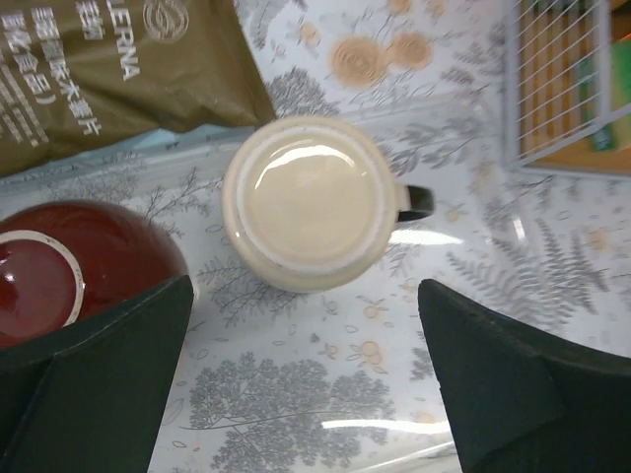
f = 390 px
line length the cream mug at column 306, row 202 to the dark red bowl at column 59, row 266 - 0.112 meters.
the cream mug at column 306, row 202 width, estimated - 0.081 meters.
farther one between the brown coffee bag at column 118, row 69 and the dark red bowl at column 59, row 266 - The brown coffee bag.
